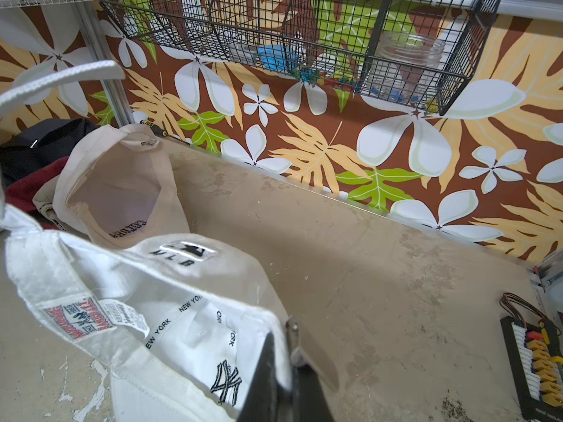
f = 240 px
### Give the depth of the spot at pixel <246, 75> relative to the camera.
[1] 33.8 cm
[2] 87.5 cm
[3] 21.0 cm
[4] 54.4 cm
4

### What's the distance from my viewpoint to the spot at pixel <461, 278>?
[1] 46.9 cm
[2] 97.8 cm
1

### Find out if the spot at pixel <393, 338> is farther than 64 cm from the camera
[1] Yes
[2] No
2

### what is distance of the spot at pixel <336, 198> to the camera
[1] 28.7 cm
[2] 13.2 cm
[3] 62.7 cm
3

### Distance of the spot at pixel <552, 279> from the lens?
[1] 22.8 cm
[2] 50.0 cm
2

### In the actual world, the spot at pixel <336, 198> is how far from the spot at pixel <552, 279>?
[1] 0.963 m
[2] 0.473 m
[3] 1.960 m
2

